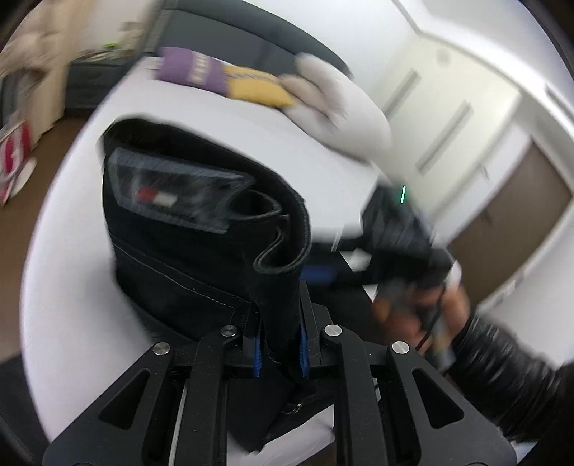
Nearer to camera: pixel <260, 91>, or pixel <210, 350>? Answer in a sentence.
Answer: In this photo, of pixel <260, 91> and pixel <210, 350>, the one closer to the camera is pixel <210, 350>.
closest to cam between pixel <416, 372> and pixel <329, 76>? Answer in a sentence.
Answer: Measured from the camera, the closer of pixel <416, 372> and pixel <329, 76> is pixel <416, 372>.
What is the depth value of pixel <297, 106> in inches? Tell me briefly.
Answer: The z-distance from the camera to pixel <297, 106> is 48.1 inches.
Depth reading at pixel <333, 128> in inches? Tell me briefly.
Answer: The range from the camera to pixel <333, 128> is 45.3 inches.
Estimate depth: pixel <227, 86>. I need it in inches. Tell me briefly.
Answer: Pixel <227, 86> has a depth from the camera of 39.8 inches.
